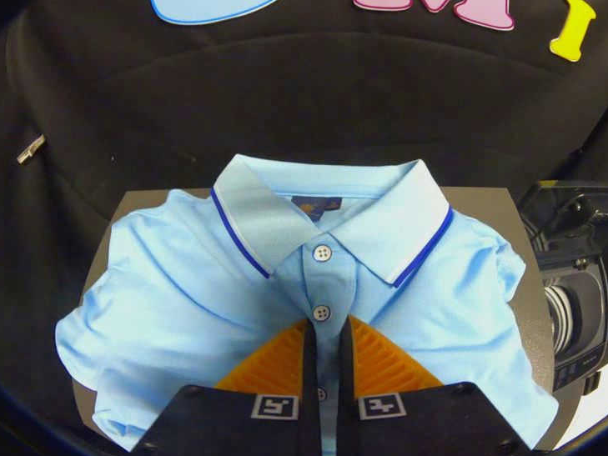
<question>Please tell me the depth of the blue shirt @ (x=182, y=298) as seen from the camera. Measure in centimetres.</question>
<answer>16.8 cm</answer>
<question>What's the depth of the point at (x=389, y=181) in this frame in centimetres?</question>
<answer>20.0 cm</answer>
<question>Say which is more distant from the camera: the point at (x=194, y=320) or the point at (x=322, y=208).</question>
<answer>the point at (x=322, y=208)</answer>
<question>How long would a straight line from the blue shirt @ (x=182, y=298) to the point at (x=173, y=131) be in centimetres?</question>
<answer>62.3 cm</answer>
